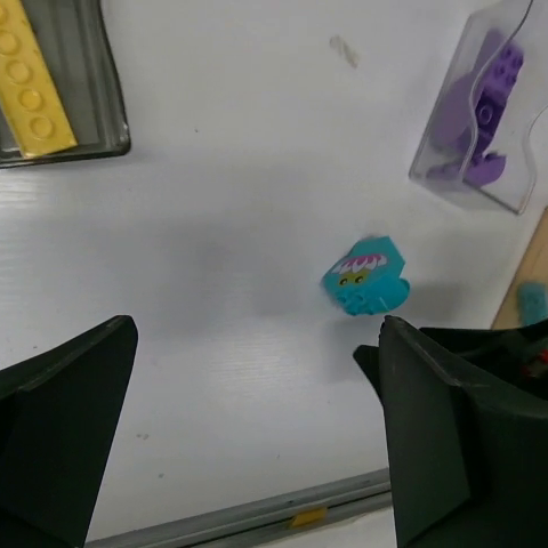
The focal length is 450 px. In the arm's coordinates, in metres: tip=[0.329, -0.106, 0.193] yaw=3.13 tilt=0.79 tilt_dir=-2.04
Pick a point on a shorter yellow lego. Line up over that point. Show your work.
Shorter yellow lego: at (1, 34)
Going straight down, the gripper lands at: (146, 254)
Gap right in the image: about -0.076 m
Gap up in the image: about 0.127 m
Image right, in the arm's axes = (cos(yaw), sin(yaw)) = (cos(3.13), sin(3.13)) = (-1.000, 0.012)
Image up, in the arm's axes = (-sin(yaw), cos(yaw)) = (-0.012, -1.000)
Move = gap right * image right + gap up * image up = -0.076 * (-1.000, 0.012) + 0.127 * (-0.012, -1.000) = (0.074, -0.128) m
Goal = tip + move = (0.329, -0.106) + (0.074, -0.128) = (0.403, -0.234) m
Distance to move = sqrt(0.074^2 + (-0.128)^2) = 0.148 m
Lined up to begin with (within 0.02 m)? 0.148 >= 0.02, so no
